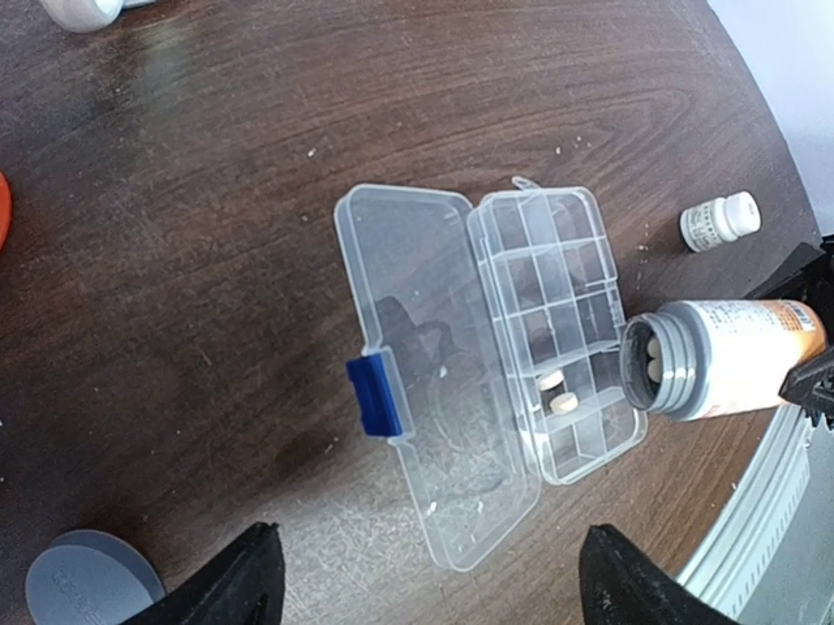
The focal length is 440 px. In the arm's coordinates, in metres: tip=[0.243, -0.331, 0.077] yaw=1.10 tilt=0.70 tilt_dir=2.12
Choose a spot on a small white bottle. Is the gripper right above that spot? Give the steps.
Small white bottle: at (717, 222)
Spot straight below the gripper: (358, 493)
Gap right in the picture ≈ 0.210 m
Gap up in the picture ≈ 0.137 m
Picture right, in the arm's axes = (cos(yaw), sin(yaw)) = (cos(1.10), sin(1.10)) = (0.454, 0.891)
Picture up, in the arm's axes = (-sin(yaw), cos(yaw)) = (-0.891, 0.454)
Move = gap right × picture right + gap up × picture up = 0.210 × (0.454, 0.891) + 0.137 × (-0.891, 0.454) = (-0.027, 0.249) m
New position = tip + move = (0.243, -0.331) + (-0.027, 0.249) = (0.216, -0.082) m
Length of the move = √((-0.027)² + 0.249²) = 0.250 m
Lined up (within 0.02 m)? 0.250 ≥ 0.02, so no
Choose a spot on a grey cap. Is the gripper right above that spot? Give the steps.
Grey cap: at (91, 578)
Spot straight below the gripper: (358, 493)
Gap right in the picture ≈ -0.098 m
Gap up in the picture ≈ -0.028 m
Picture right, in the arm's axes = (cos(yaw), sin(yaw)) = (cos(1.10), sin(1.10)) = (0.454, 0.891)
Picture up, in the arm's axes = (-sin(yaw), cos(yaw)) = (-0.891, 0.454)
Move = gap right × picture right + gap up × picture up = -0.098 × (0.454, 0.891) + (-0.028) × (-0.891, 0.454) = (-0.020, -0.100) m
New position = tip + move = (0.243, -0.331) + (-0.020, -0.100) = (0.223, -0.431) m
Length of the move = √((-0.020)² + (-0.100)²) = 0.102 m
Lined up (within 0.02 m)? 0.102 ≥ 0.02, so no
